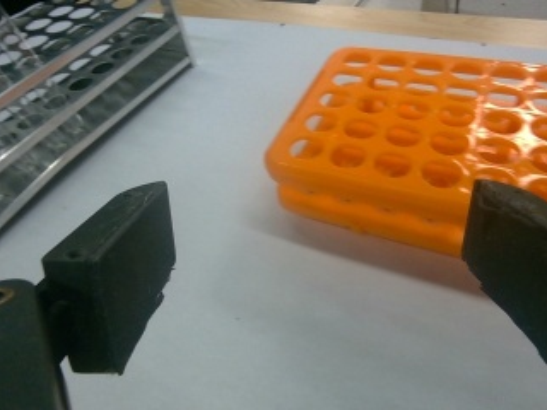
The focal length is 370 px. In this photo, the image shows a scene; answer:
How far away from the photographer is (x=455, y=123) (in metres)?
0.190

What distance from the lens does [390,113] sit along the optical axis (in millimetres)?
201

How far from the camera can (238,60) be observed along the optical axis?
0.363 m

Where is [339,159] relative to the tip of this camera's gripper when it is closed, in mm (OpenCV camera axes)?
(19, -30, 77)

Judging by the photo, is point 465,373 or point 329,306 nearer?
point 465,373

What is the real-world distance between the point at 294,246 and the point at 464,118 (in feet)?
0.376

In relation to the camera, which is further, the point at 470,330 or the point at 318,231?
the point at 318,231

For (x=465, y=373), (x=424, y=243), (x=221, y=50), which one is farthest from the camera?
(x=221, y=50)

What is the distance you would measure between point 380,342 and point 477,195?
0.105 m

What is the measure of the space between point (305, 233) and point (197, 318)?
0.248 ft

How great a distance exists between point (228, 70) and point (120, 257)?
0.310 metres

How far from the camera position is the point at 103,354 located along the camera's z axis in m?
0.072

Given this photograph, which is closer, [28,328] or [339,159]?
[28,328]

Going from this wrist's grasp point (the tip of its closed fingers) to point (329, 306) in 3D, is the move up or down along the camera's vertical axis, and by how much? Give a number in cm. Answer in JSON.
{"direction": "down", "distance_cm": 4.5}

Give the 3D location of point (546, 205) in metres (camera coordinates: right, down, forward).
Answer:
(0.060, 0.000, 0.078)

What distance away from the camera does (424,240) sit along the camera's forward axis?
0.591 ft

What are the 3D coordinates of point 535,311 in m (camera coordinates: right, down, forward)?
(0.055, 0.022, 0.074)

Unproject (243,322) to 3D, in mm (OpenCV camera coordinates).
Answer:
(-15, 59, 188)

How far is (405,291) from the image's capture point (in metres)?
0.184

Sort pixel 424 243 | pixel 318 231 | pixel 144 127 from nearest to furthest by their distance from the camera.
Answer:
1. pixel 424 243
2. pixel 318 231
3. pixel 144 127

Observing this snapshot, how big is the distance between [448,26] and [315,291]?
34.9cm

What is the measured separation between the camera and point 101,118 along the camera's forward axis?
0.298m

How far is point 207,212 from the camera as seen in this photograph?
0.241m

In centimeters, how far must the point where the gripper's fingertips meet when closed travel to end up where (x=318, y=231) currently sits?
10.6

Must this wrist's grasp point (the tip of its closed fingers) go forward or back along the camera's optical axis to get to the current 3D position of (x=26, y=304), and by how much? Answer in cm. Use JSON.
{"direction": "back", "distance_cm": 4.8}

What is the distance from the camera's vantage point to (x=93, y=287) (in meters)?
0.068

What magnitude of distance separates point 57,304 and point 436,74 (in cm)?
22.6
